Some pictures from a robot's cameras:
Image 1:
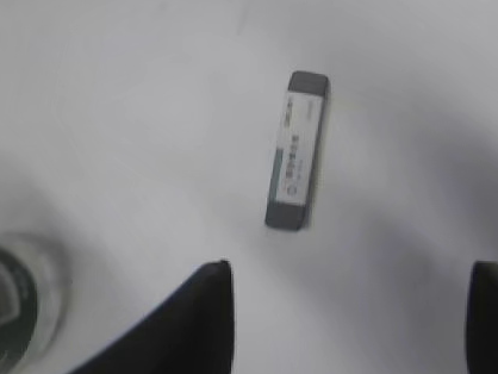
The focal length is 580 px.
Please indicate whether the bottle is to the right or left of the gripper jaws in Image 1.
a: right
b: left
b
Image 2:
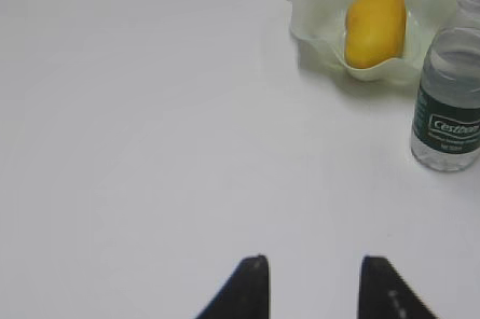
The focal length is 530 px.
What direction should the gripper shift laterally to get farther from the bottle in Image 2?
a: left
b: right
a
